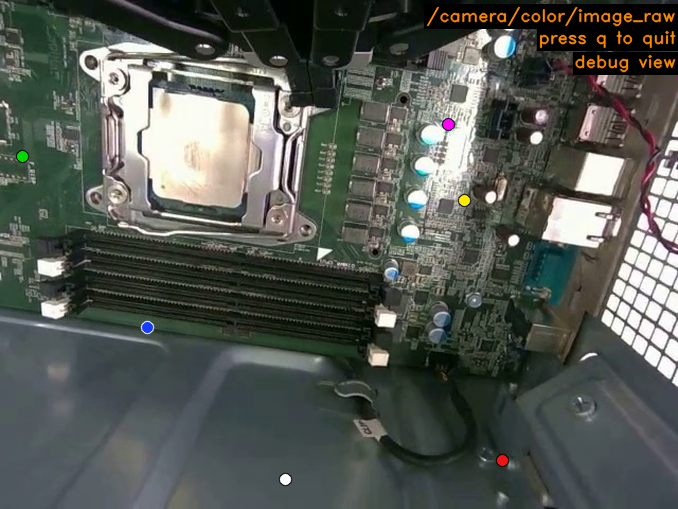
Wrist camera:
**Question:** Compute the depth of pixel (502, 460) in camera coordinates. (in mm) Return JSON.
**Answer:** {"value_mm": 155}

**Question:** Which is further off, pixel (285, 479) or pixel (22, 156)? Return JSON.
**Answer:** {"value": "pixel (22, 156)"}

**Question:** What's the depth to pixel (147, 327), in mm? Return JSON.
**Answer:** {"value_mm": 204}

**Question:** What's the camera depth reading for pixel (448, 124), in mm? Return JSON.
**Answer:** {"value_mm": 172}

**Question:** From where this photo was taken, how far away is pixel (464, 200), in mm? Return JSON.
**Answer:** {"value_mm": 181}

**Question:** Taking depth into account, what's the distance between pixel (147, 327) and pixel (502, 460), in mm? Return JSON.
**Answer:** {"value_mm": 167}

